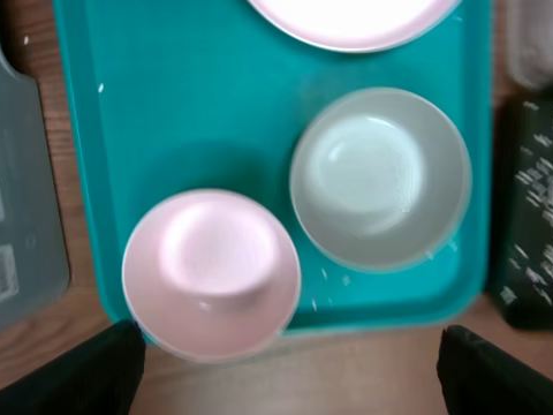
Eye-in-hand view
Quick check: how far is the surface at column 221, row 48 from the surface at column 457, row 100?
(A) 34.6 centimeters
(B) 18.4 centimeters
(B)

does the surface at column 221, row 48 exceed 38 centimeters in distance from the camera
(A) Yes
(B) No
(B)

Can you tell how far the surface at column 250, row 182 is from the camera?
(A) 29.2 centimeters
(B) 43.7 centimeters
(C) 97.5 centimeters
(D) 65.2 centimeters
(A)

